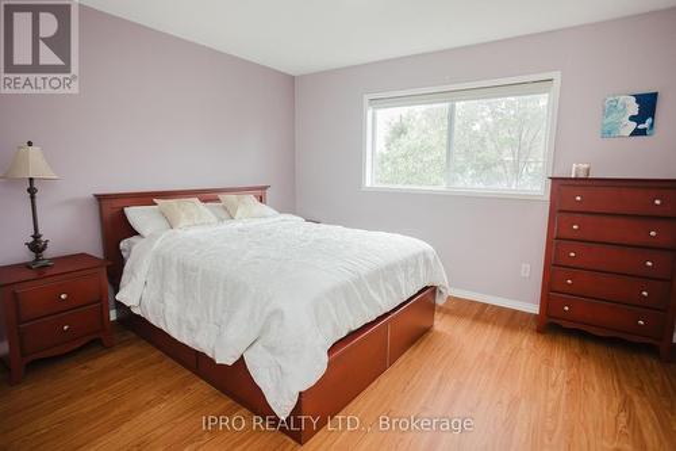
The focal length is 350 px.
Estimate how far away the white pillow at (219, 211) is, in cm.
328.1
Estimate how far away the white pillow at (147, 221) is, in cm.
275.2
